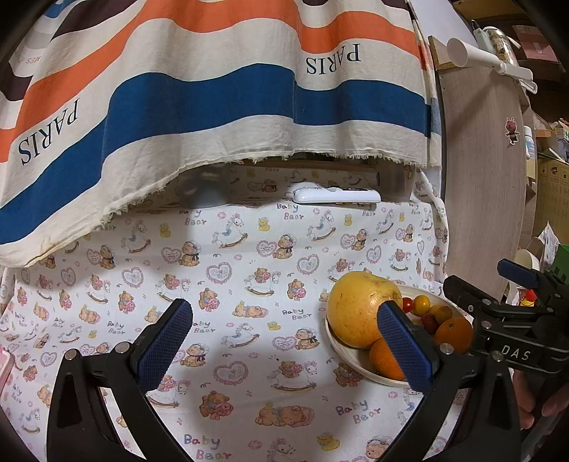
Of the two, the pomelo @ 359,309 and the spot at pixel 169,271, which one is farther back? The spot at pixel 169,271
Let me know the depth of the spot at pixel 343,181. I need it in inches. 17.3 in
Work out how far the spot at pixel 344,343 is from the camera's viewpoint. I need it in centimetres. 20.7 cm
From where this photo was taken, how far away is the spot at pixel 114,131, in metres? 0.130 m
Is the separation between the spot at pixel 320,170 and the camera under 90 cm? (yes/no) Yes
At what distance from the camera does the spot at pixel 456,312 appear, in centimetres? 21.6 cm
